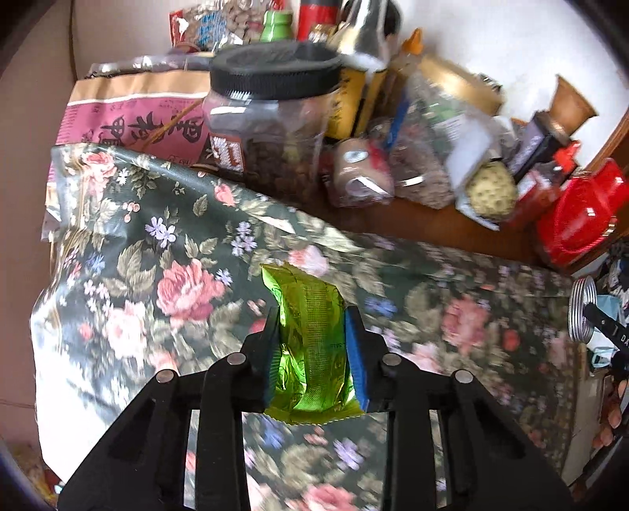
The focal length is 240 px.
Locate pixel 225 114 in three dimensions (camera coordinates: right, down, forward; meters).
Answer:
(-0.059, -0.093, 0.134)

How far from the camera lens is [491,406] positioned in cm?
4.4

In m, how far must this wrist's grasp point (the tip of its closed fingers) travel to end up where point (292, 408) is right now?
0.053

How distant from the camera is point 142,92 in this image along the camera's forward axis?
18.1 cm

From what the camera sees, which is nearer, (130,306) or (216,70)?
(216,70)

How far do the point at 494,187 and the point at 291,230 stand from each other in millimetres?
251

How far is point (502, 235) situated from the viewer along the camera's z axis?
263mm

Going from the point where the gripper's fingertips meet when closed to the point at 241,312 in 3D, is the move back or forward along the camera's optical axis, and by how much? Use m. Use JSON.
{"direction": "forward", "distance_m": 0.054}

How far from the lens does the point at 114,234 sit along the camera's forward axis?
156 mm

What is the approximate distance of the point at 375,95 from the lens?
0.708 feet

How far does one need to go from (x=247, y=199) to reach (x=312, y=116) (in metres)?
0.073

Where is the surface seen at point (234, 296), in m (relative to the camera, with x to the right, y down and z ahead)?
(-0.066, 0.035, 0.189)

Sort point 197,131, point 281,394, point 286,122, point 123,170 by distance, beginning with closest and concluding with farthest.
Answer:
point 281,394 < point 286,122 < point 123,170 < point 197,131

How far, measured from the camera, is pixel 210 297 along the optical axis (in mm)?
185

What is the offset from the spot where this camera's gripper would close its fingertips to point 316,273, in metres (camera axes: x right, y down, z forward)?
(0.001, -0.017, 0.074)

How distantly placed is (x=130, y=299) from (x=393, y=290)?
9.32 inches

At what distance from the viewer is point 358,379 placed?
72mm

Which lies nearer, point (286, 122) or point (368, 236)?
point (286, 122)

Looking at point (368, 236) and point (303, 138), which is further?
point (368, 236)

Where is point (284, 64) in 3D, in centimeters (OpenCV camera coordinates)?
(-1.9, -11.5, 11.4)

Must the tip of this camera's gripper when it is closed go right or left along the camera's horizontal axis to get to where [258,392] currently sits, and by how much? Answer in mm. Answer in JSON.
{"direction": "left", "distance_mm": 17}

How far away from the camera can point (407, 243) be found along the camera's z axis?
7.82 inches

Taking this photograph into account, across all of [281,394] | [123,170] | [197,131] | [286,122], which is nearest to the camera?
[281,394]

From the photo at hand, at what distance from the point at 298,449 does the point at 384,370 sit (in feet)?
0.449

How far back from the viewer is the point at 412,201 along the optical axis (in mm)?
260

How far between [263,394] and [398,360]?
0.046 meters

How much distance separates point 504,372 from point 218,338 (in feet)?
0.936
